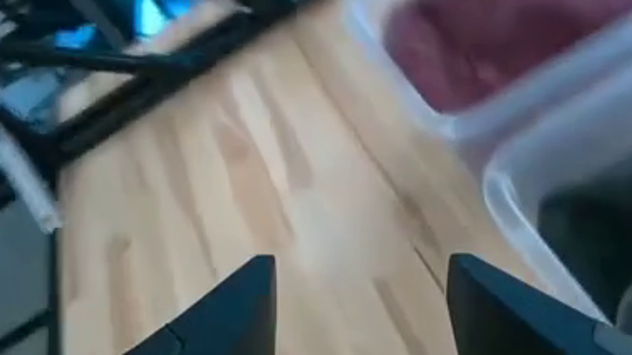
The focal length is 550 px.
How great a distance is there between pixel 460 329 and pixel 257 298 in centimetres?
3.7

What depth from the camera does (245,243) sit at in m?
0.538

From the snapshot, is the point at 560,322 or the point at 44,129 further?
the point at 44,129

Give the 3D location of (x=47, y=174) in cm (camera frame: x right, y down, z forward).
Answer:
(-37.2, -0.3, 75.6)

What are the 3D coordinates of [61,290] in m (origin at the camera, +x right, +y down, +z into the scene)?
(-0.292, 0.130, 0.619)

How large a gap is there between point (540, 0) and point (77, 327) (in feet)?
1.737

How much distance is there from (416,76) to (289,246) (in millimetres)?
222

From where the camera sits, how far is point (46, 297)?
62.5 centimetres

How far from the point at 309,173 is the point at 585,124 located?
293 mm

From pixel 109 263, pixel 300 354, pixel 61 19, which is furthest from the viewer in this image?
pixel 61 19

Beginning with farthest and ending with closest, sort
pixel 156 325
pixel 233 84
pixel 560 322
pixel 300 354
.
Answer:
pixel 233 84, pixel 156 325, pixel 300 354, pixel 560 322

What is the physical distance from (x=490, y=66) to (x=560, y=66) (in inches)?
2.82

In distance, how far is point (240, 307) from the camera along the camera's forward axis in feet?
0.266

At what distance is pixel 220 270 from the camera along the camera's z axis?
53.2 cm

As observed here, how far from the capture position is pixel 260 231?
0.538 m

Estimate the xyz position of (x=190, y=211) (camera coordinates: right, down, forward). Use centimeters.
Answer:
(-13.8, 3.8, 60.1)

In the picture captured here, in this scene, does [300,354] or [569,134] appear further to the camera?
[300,354]

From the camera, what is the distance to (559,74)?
0.303 metres

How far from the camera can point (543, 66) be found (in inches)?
14.37

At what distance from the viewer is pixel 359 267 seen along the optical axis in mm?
466

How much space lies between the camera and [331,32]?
679 millimetres

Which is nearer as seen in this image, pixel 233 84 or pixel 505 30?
pixel 505 30

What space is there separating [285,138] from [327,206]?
0.383ft
